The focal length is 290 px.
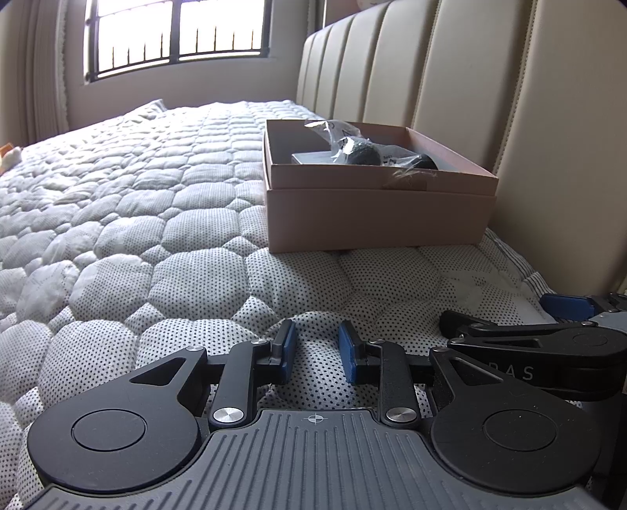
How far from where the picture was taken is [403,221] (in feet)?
0.733

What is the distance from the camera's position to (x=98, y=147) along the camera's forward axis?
0.526 m

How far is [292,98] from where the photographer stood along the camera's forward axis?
1877mm

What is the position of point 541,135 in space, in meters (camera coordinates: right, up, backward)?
(0.219, 0.118, -0.199)

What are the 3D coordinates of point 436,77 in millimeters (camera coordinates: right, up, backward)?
(175, 258, -333)

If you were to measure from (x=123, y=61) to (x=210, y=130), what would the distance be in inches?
70.59

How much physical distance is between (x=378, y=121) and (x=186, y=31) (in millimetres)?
1918

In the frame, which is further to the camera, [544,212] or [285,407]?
[544,212]

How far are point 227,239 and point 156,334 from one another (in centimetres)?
10.3

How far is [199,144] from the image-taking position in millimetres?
492

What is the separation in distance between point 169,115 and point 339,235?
1.001 m

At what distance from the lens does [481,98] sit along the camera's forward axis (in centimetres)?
26.5

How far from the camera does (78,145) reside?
0.577m

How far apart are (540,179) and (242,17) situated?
2194 millimetres

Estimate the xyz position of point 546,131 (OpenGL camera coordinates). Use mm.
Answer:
(221, 120, -192)

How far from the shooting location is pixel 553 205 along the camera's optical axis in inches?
7.84

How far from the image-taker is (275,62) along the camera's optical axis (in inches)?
67.79

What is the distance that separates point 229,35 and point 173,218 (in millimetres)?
2059

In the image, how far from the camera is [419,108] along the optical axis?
1.259 ft

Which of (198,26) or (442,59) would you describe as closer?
(442,59)

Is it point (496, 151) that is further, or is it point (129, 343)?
point (496, 151)

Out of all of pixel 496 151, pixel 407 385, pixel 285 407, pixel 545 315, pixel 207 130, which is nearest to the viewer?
pixel 407 385

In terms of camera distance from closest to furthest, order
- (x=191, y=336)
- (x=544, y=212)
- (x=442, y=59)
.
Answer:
(x=191, y=336)
(x=544, y=212)
(x=442, y=59)
